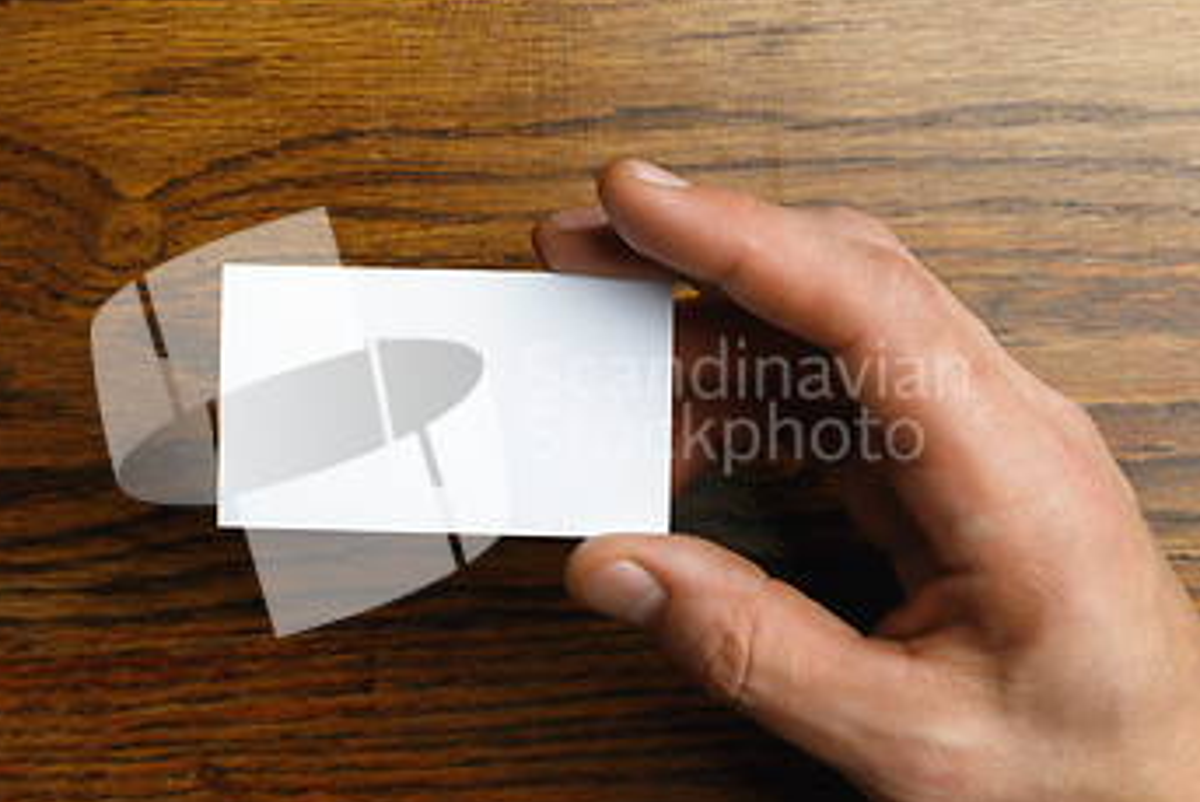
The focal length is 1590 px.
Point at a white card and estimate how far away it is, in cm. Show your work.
Pixel: (442, 401)
Edge pixels: (222, 393), (669, 411)
Span in the image = √((669 − 222)² + (411 − 393)²) = 447 px
True span ≈ 8.9 cm
Distance = focal length × true span / span in the image = 1590 × 8.9 / 447 = 31.7 cm
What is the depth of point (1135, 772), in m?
0.313
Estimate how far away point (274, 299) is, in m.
0.313
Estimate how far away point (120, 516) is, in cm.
35.1
